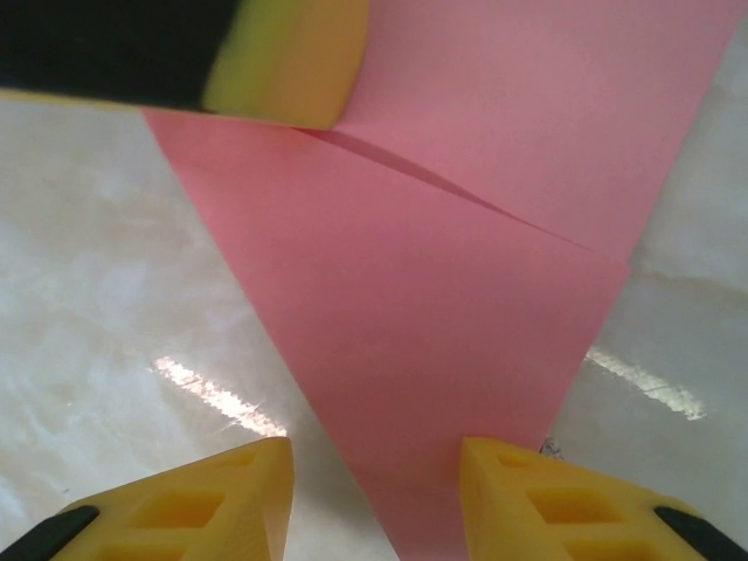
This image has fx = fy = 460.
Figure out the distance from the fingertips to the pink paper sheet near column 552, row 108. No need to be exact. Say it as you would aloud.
three inches
